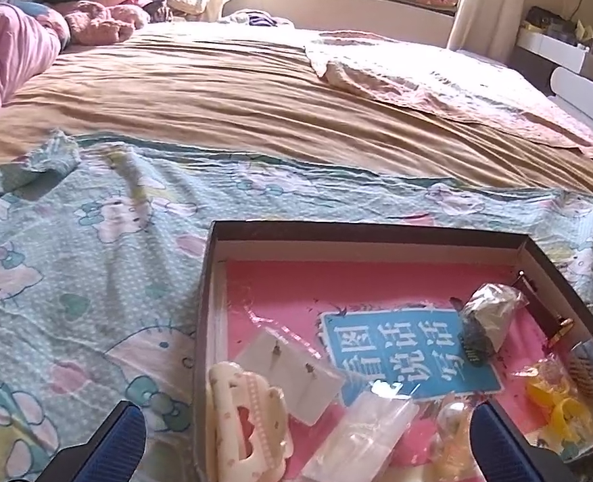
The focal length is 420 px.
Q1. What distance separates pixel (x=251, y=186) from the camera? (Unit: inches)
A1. 17.7

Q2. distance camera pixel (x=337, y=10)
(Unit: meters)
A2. 2.498

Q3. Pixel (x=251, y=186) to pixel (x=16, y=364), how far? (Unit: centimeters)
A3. 29.8

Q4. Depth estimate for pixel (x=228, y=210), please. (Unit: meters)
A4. 0.413

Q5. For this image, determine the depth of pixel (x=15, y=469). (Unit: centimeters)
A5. 16.9

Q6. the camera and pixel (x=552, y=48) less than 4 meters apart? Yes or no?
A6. yes

